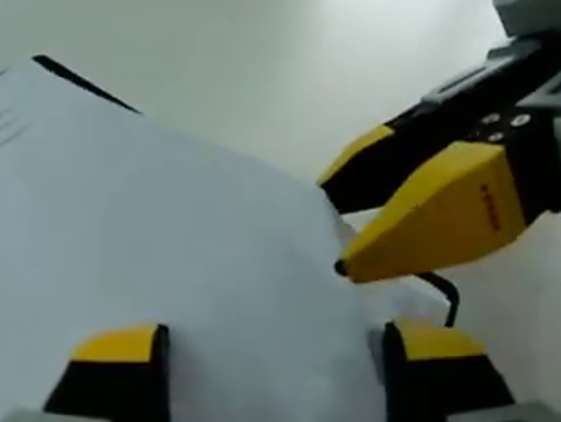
depth to the spot at x=376, y=107 - 27.5 cm
the spot at x=253, y=189 depth - 18.2 cm
the spot at x=30, y=217–the spot at x=358, y=362 distance - 14.7 cm
distance between the spot at x=257, y=30 and the spot at x=354, y=277 - 29.0 cm
estimated depth of the spot at x=30, y=217 - 14.6 cm
